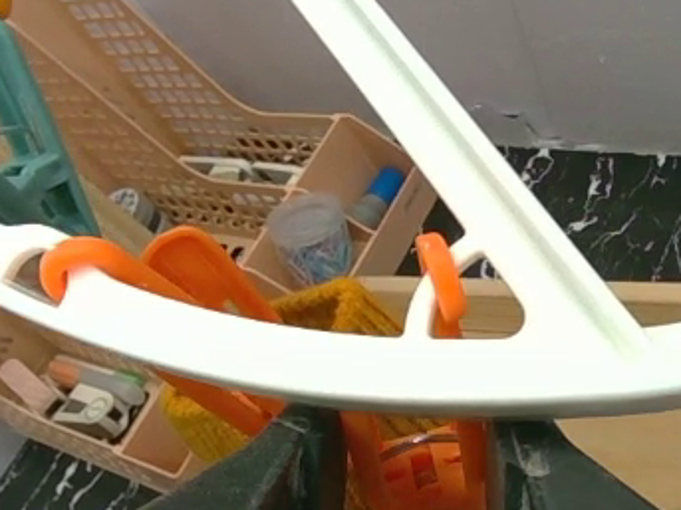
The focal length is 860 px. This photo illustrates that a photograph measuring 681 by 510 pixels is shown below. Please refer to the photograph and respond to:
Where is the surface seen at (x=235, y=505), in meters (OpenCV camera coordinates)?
(-0.010, 0.025, 0.088)

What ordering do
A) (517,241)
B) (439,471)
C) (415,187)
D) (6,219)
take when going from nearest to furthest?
(517,241)
(439,471)
(6,219)
(415,187)

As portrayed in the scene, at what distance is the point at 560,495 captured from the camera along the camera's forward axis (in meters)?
0.086

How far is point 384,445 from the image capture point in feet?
0.452

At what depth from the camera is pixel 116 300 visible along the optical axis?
12.7 cm

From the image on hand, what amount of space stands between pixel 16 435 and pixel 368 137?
43.5 centimetres

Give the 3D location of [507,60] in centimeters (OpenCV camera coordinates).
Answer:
(13.4, -15.5, 68.1)

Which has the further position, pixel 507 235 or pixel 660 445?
pixel 660 445

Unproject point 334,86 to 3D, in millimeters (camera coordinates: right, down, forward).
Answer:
(-2, -157, 820)

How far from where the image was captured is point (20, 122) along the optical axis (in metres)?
0.194

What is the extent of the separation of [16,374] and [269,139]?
305 millimetres

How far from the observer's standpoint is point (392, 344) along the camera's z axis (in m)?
0.116

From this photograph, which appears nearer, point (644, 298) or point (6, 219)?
point (6, 219)

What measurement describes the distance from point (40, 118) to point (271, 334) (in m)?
0.100

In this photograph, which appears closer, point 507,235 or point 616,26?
point 507,235

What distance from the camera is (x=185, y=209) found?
844 millimetres

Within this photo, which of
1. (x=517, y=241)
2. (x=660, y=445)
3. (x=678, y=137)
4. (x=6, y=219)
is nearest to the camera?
(x=517, y=241)

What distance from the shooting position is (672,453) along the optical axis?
0.496 meters

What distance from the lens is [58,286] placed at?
131 millimetres

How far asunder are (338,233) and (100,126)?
0.255m

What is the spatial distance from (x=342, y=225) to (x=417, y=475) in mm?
551

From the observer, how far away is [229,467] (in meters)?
0.101
